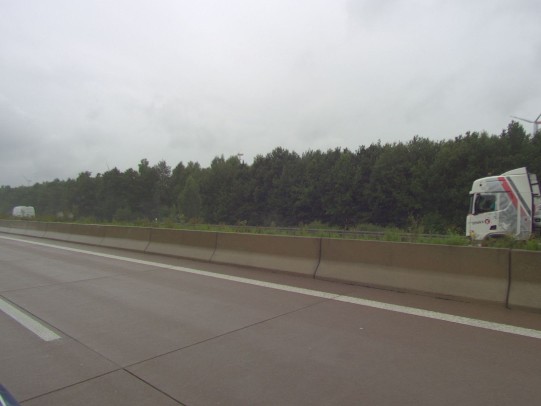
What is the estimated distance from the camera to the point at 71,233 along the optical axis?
58.1 feet

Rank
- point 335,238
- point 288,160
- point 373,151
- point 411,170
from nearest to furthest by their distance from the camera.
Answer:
point 335,238
point 411,170
point 373,151
point 288,160

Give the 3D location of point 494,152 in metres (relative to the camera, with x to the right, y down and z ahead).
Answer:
(29.76, -6.51, 48.46)

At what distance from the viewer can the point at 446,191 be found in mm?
51163

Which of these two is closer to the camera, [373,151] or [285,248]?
[285,248]

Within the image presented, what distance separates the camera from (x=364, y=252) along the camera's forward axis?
7015mm

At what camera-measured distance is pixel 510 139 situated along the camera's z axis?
49.1 meters

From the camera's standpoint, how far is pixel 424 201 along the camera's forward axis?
177ft

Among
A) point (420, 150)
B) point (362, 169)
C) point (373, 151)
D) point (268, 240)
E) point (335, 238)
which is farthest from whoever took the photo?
point (373, 151)

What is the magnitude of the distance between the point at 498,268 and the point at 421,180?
2104 inches

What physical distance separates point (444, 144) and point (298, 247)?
65258mm

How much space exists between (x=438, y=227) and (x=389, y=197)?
985cm

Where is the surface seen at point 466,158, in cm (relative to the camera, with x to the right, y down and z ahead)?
(2699, -601, 5066)

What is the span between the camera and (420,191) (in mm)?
52434

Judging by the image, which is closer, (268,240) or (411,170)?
(268,240)

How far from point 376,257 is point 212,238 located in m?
4.97

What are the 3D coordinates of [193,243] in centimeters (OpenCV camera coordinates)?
(-217, 112, 1098)

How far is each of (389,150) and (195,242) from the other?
177 ft

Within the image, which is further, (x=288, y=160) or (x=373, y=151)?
(x=288, y=160)

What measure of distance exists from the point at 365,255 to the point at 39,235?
63.5 ft

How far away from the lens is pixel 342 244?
24.3ft

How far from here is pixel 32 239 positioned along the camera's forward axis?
21.0 m

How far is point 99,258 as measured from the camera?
39.7 feet
